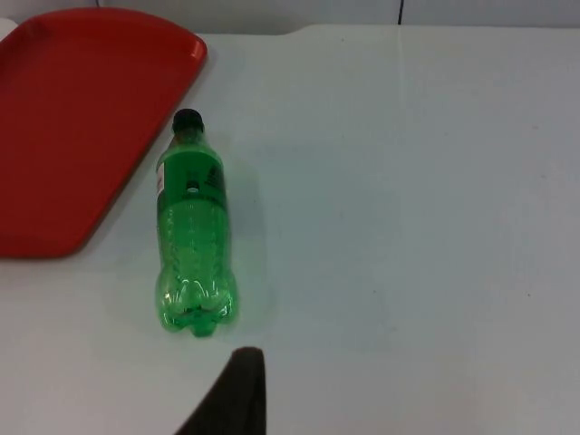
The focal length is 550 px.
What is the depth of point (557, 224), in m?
0.502
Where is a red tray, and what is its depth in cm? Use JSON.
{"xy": [93, 79], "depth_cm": 65.5}
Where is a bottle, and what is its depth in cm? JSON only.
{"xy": [196, 294], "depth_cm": 41.8}
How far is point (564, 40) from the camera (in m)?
0.692
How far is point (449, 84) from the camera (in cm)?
63.9
